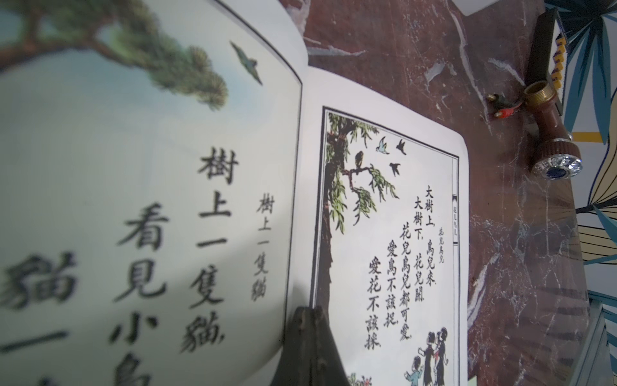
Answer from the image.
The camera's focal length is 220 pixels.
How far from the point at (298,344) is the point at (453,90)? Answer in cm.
21.3 centimetres
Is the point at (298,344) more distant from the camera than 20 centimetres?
Nope
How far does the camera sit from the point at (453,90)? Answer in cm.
18.4 centimetres
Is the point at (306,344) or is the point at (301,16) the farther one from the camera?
The point at (301,16)
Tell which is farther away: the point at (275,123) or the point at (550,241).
The point at (550,241)
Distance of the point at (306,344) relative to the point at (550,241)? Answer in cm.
38.5 centimetres
